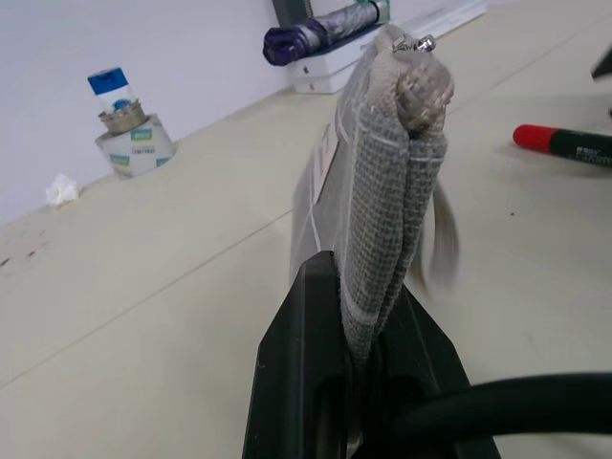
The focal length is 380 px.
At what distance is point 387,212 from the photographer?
0.057 m

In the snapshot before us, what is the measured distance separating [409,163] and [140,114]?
54.0cm

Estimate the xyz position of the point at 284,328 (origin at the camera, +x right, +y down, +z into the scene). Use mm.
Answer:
(-4, 17, 66)

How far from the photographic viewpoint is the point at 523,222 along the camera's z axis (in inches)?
8.49

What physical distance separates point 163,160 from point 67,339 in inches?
12.95

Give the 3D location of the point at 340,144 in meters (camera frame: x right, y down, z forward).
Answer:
(0.011, -0.028, 0.122)

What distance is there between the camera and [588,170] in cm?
24.0

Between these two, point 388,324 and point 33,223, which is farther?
point 33,223

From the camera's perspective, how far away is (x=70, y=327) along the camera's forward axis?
272 mm

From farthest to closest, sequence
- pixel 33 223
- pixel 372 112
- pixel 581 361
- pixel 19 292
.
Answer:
pixel 33 223
pixel 19 292
pixel 581 361
pixel 372 112

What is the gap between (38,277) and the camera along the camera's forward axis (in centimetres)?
36.0

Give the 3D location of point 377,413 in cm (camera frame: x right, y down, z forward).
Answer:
(1.2, 2.9, 6.1)

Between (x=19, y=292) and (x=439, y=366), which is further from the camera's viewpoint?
(x=19, y=292)

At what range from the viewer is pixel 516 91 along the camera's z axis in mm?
366

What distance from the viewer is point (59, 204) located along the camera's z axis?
1.728 ft

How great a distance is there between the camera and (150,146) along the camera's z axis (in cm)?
52.0

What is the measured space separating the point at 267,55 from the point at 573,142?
426 mm

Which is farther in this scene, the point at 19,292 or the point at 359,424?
the point at 19,292

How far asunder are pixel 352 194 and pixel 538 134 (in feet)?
0.885

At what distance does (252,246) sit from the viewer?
288 mm

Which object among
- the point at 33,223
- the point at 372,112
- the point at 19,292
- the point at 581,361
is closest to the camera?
the point at 372,112

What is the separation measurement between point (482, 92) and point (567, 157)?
0.165m
